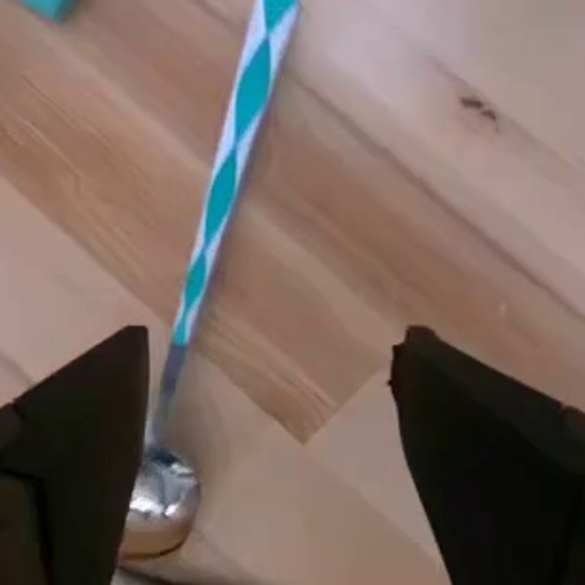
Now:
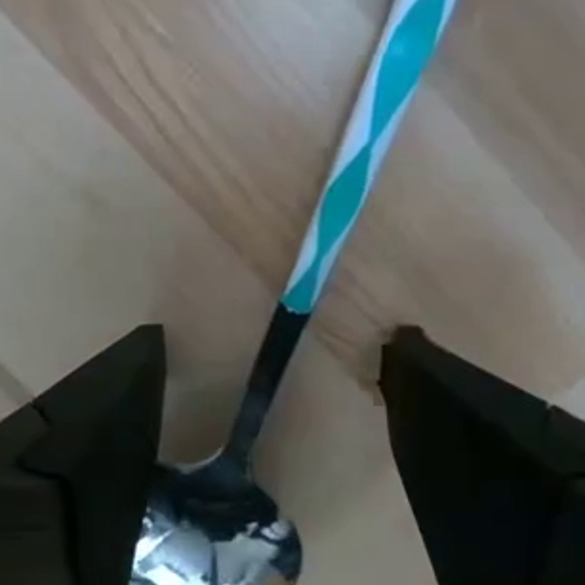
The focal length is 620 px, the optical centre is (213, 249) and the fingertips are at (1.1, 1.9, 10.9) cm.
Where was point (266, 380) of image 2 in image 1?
[168, 385]
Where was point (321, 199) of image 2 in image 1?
[186, 276]
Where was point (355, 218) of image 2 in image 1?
[205, 285]
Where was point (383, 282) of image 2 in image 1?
[243, 324]
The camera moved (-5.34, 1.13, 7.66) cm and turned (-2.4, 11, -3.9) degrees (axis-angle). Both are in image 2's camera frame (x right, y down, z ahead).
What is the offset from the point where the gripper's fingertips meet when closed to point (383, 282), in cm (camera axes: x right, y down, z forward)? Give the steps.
In image 1: (243, 324)
Lens distortion: small
With the camera's turn undone = (243, 324) rotated by (2.4, -11, 3.9) degrees = (119, 296)
Disparity in x = 119 − 383 = -264 px
Pixels from centre = 119 − 213 = -94 px
Depth = (focal length × move right − pixels from centre × move ahead) / disparity = (620 × (-5.34) − (-94) × 7.66) / (-264) = (-3310.8 − (-720.04)) / (-264) = -2590.76 / (-264) = 9.8 cm
Right of the camera = (x − centre x) × depth / focal length = (383 − 213) × 9.8 / 620 = 2.7 cm
Down from the camera = (y − centre y) × depth / focal length = (282 − 249) × 9.8 / 620 = 0.5 cm
Offset = (right, down, depth) − fingertips = (2.7, 0.5, 9.8) − (1.1, 1.9, 10.9) = (1.6, -1.4, -1.1) cm
Between the fingers? maybe
